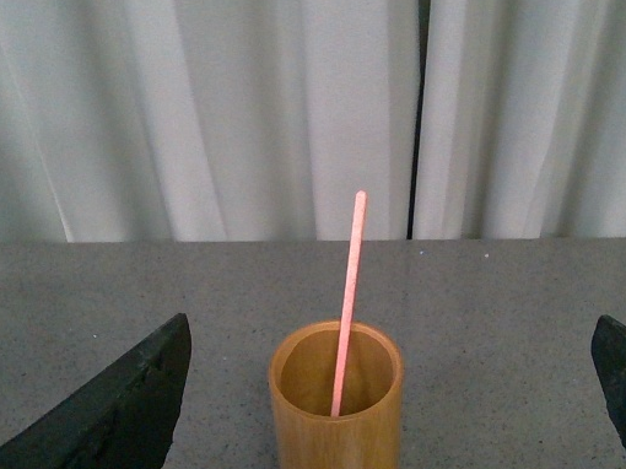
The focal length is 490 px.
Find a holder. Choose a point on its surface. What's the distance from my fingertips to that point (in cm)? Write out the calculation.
Where the fingertips would meet: at (380, 328), depth ≈ 10.0 cm
Holder: at (335, 421), depth ≈ 26.4 cm
Forward = object depth − fingertip depth = 26.4 − 10.0 = 16.4 cm
Right of the fingertips ≈ -1.1 cm
Down from the fingertips ≈ 8.8 cm
Total distance = √(forward² + right² + down²) = √(16.4² + (-1.1)² + 8.8²) = 18.6 cm
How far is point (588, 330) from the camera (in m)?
0.507
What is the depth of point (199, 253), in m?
0.650
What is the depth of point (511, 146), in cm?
62.4
